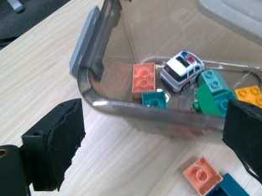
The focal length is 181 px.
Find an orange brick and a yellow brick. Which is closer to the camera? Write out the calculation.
Orange brick: pixel (143, 79), depth ≈ 25.9 cm
Yellow brick: pixel (253, 95), depth ≈ 23.2 cm
Comparison: 23.2 < 25.9
Closer to the camera: yellow brick
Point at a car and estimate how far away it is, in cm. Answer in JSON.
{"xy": [182, 70], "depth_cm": 23.6}
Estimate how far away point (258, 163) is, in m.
0.07
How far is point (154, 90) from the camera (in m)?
0.25
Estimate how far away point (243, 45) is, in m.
0.29
